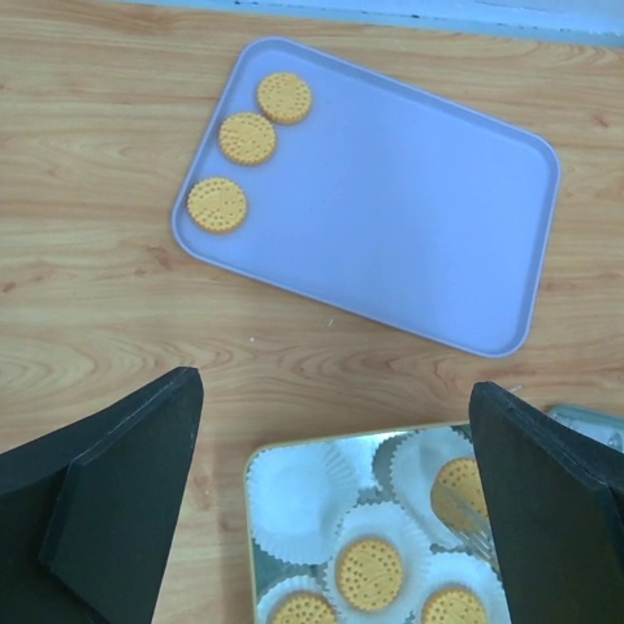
Q1. Do we move right or left to line up with the cookie seen at (x=282, y=90)?
A1. left

Q2. Is the purple tray seen at (x=401, y=194) less than 24 centimetres from the gripper's fingertips?
A2. No

Q3. How far forward, along the gripper's axis, is the cookie seen at (x=282, y=90) from the tips of the jaws, in cm? Digits only.
A3. 38.5

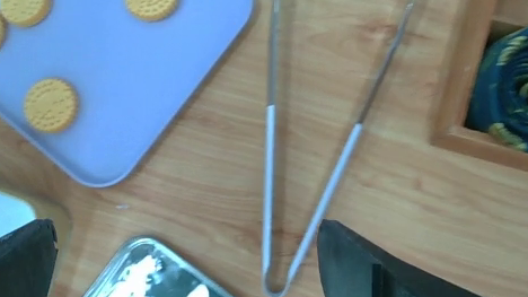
Q4. Do we move right or left to line up with the lilac tray seen at (x=137, y=64)?
A4. left

Q5. Is the cookie seen at (x=51, y=104) less than 45 centimetres from the gripper's fingertips?
A5. Yes

Q6. How far forward, along the gripper's axis, is the lilac tray seen at (x=137, y=64) from the tips of the jaws, in cm? Digits only.
A6. 25.7

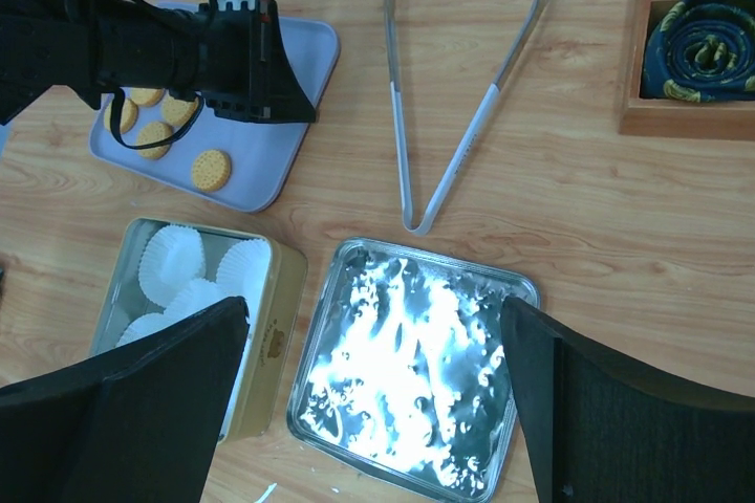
Q7. Do we move right or left to line up with the cookie seen at (x=210, y=170)?
A7. left

Q8. Is the pale purple tray seen at (x=262, y=146) less than 20 centimetres from the gripper's fingertips?
A8. No

Q9. How far forward, along the gripper's axis, is the cookie seen at (x=210, y=170) from the tips of the jaws, in cm? Digits only.
A9. 30.9

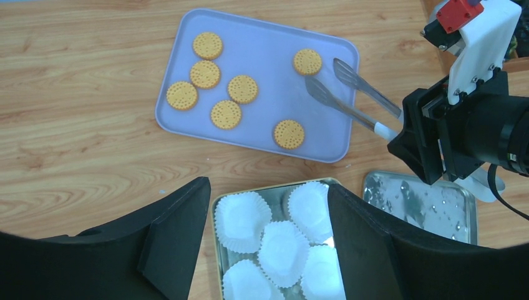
Q10. Do we move right or left to line up with the pale purple tray seen at (x=263, y=43)?
A10. left

Q11. Is the cookie seen at (x=243, y=89) less than 70 centimetres from the gripper's fingertips?
A11. Yes

Q12. How far forward, along the gripper's axis, is the pale purple tray seen at (x=263, y=43) from the tips of the jaws, in cm? Digits only.
A12. 35.7

